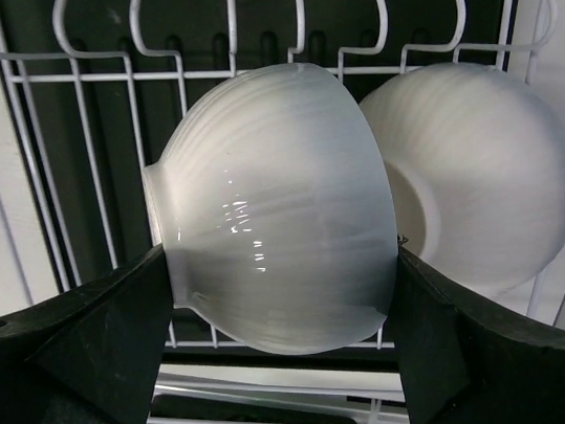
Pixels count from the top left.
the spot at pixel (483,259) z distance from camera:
0.159 meters
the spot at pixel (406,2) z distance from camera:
0.228 meters
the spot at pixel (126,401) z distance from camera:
0.105 meters
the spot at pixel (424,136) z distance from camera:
0.156 meters
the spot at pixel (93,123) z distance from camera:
0.271 meters
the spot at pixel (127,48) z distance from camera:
0.254 meters
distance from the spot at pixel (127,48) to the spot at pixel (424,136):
0.194 meters
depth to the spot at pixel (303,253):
0.119 meters
